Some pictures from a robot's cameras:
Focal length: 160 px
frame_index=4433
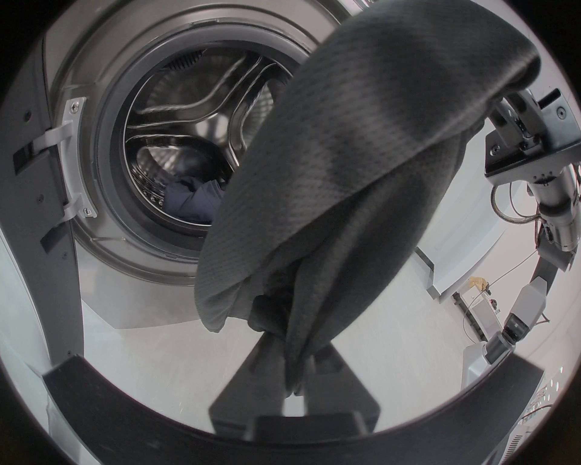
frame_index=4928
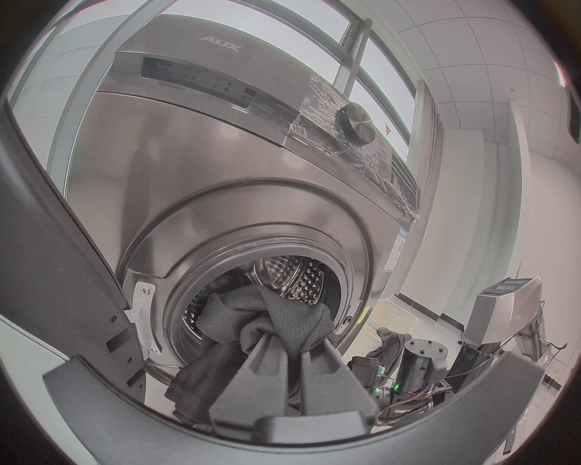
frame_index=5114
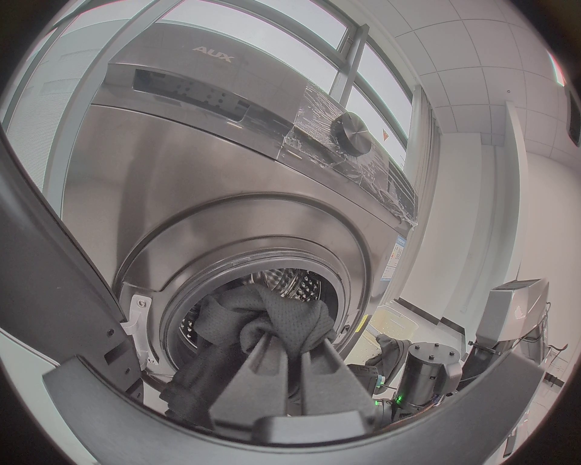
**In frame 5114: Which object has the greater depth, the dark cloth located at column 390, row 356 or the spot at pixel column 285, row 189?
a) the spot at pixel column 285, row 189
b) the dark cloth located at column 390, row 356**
b

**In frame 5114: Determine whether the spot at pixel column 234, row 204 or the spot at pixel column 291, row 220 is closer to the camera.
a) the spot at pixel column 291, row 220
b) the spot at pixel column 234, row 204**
b

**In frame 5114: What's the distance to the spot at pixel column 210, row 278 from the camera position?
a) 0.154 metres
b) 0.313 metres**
a

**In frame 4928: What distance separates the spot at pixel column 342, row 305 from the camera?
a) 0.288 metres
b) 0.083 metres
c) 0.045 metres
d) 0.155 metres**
a

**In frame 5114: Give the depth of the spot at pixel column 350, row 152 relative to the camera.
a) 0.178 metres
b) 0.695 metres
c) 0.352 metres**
a

